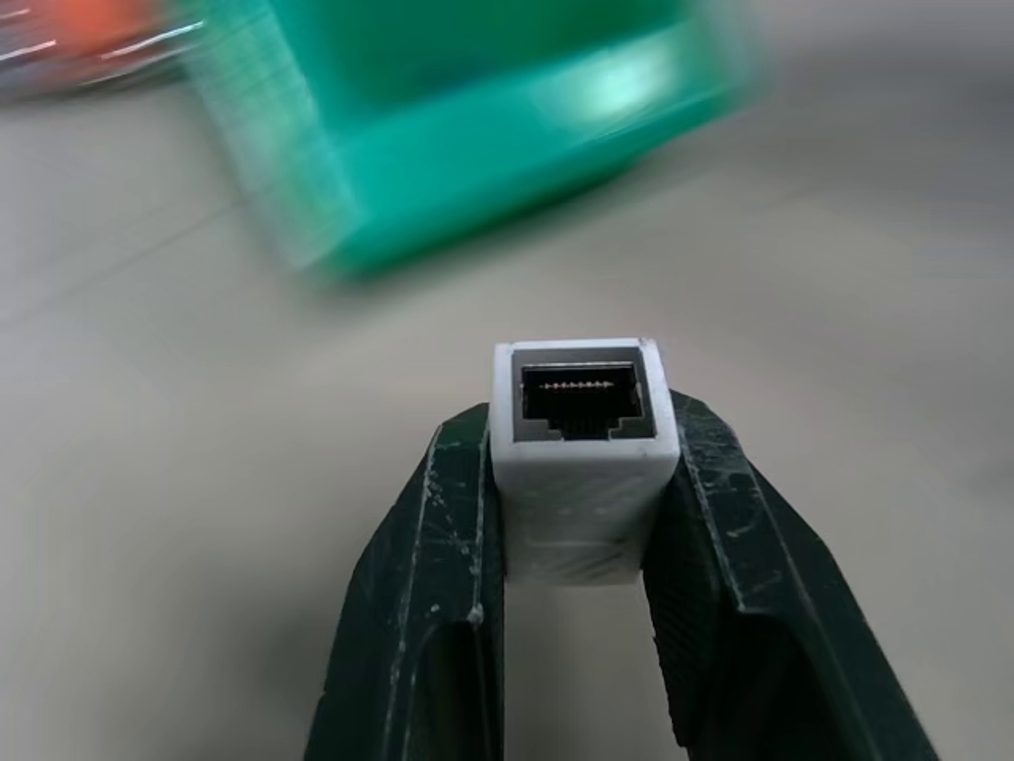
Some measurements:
From the image, the width of the white coupler @ (582, 452) is estimated at 0.021 m.
A ruler laid along the white coupler @ (582, 452) would read about 0.033 m.
Looking through the camera, the white coupler @ (582, 452) is about 0.070 m away.
